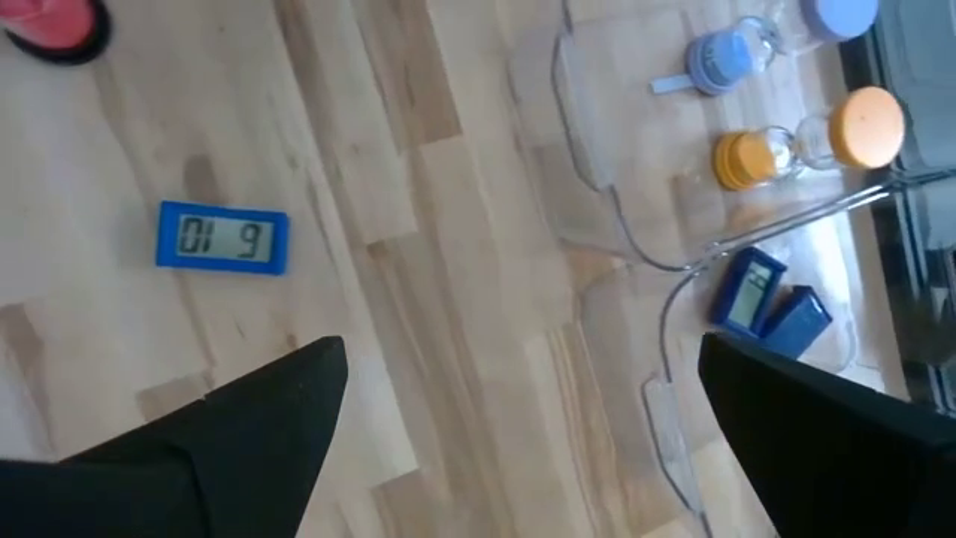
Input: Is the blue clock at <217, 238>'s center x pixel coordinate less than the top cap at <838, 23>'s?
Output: Yes.
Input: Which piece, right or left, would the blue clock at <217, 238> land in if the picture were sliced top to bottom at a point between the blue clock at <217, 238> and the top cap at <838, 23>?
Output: Left.
